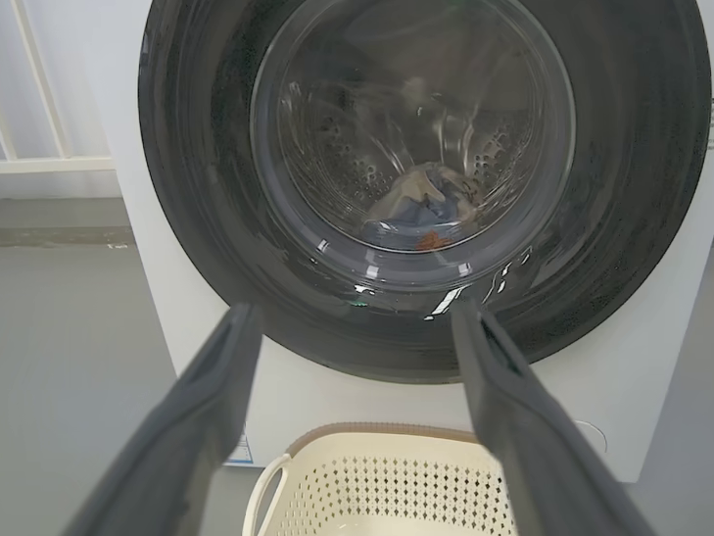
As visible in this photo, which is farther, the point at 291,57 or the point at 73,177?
the point at 73,177

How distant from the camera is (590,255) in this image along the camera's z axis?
0.402 meters

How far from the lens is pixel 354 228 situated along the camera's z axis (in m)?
0.492

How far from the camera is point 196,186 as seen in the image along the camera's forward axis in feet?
1.416

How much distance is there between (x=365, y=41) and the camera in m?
0.401

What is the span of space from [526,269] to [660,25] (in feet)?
0.713

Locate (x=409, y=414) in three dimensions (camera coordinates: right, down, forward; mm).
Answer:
(61, 171, 573)

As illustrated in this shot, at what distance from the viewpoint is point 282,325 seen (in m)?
0.488

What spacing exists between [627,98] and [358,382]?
39.1 centimetres

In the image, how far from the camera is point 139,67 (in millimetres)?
376

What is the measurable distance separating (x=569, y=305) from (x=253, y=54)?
0.351 m

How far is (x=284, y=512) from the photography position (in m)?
0.515

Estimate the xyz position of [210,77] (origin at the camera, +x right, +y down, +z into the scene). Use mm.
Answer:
(-125, -161, 395)

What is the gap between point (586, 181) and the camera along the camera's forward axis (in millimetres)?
383

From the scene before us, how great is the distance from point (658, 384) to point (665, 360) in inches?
1.32

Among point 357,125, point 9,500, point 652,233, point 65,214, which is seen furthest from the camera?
point 65,214

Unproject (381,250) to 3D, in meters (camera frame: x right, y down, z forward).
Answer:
(0.025, -0.018, 0.497)

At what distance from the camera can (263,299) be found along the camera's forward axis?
478mm

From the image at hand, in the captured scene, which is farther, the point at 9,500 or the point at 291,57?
the point at 9,500

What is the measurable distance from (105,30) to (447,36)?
29.1cm

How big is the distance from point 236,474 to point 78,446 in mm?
265

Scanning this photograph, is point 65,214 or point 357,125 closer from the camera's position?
point 357,125

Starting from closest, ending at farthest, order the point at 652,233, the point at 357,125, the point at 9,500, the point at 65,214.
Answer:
the point at 652,233, the point at 357,125, the point at 9,500, the point at 65,214
